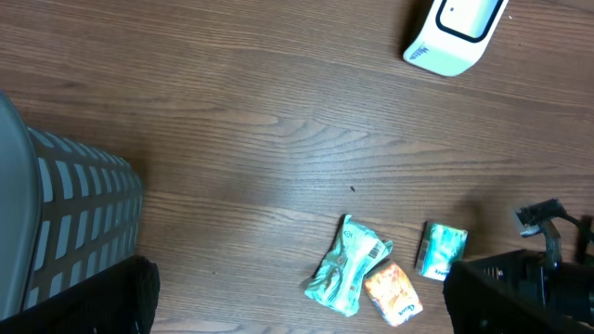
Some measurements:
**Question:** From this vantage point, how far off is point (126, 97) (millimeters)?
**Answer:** ~386 millimeters.

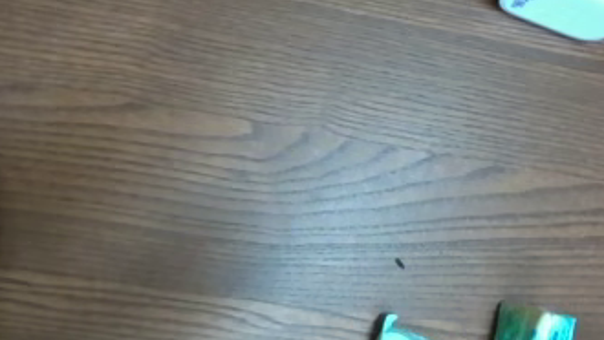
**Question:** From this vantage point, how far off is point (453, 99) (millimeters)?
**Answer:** ~439 millimeters.

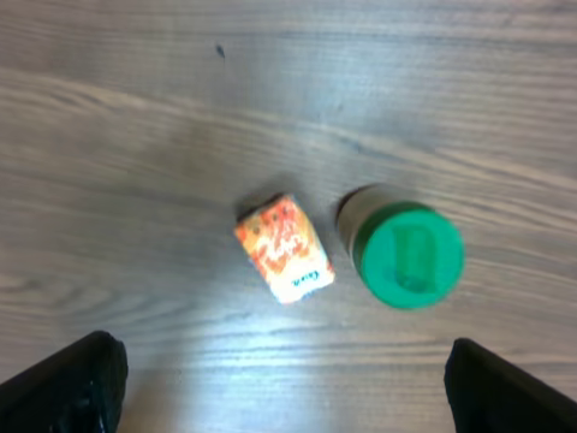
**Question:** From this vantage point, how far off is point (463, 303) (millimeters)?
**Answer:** ~345 millimeters.

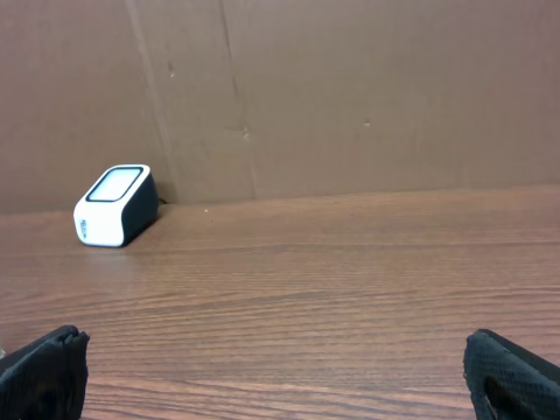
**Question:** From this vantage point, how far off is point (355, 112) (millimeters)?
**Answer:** ~570 millimeters.

